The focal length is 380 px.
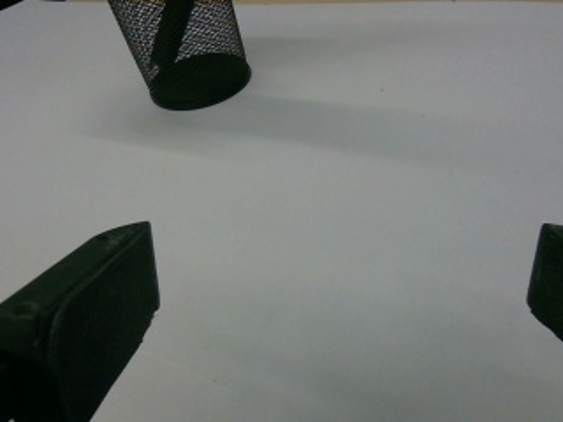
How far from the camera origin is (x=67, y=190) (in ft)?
0.808

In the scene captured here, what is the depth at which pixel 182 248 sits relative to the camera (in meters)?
0.197

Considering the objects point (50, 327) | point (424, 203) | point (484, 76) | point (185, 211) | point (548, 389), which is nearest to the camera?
point (50, 327)

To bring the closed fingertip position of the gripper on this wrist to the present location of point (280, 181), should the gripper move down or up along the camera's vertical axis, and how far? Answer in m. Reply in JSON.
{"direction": "up", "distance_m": 0.023}

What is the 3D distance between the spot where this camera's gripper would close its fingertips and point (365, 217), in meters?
0.082

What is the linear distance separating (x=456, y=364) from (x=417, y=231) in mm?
64

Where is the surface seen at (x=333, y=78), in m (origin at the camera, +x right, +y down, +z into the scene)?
(0.040, -0.101, 0.289)

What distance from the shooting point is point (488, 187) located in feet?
0.618

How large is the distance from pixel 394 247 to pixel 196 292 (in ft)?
0.306

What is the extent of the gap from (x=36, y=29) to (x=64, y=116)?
254 millimetres

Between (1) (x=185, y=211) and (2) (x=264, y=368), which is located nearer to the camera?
(2) (x=264, y=368)

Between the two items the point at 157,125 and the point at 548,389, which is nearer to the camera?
the point at 548,389

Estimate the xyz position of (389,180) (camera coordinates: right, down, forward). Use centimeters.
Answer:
(5.9, -1.7, 20.4)

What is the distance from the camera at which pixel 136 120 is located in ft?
0.963

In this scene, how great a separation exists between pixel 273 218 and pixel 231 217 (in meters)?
0.023

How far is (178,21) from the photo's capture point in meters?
0.247

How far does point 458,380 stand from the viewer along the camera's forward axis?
13.0cm

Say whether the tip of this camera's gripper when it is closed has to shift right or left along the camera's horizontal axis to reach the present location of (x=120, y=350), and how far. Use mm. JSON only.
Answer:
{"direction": "left", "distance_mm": 46}

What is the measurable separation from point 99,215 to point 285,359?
0.142 metres

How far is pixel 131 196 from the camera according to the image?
23.2 centimetres

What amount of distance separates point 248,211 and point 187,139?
89mm

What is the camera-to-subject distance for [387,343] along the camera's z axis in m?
0.144

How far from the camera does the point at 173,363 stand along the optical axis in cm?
15.5

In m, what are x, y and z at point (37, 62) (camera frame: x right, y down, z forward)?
(-0.248, -0.152, 0.406)

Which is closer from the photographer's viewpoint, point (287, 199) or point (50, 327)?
point (50, 327)

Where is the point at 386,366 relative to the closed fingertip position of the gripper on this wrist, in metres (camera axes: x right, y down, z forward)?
(0.022, 0.051, 0.027)

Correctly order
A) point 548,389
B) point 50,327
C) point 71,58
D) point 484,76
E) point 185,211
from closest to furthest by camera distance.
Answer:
1. point 50,327
2. point 548,389
3. point 185,211
4. point 484,76
5. point 71,58
